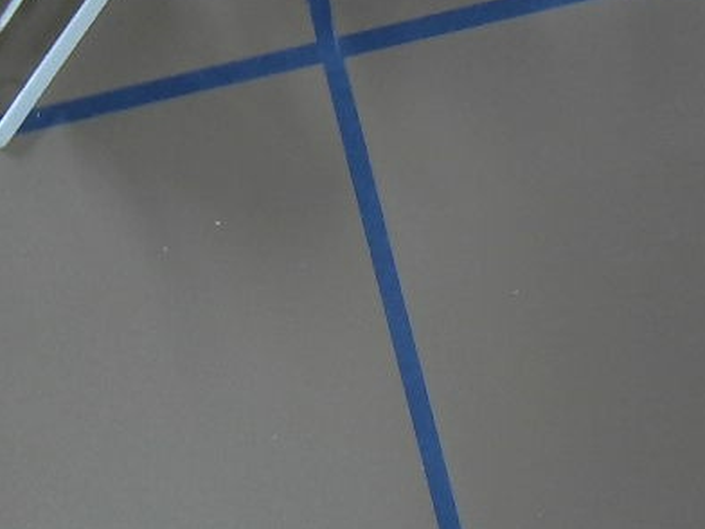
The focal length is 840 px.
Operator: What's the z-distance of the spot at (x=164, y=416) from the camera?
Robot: Somewhere near 38.3 cm.
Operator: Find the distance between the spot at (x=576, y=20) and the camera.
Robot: Roughly 36.4 cm from the viewpoint.
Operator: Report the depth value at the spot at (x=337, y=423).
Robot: Roughly 37.8 cm.
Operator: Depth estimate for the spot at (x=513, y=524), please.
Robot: The spot at (x=513, y=524) sits about 37.6 cm away.
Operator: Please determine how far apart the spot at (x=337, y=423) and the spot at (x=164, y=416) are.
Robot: I'd say 7.7 cm.
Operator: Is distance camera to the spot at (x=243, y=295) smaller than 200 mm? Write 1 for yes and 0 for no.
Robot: 0
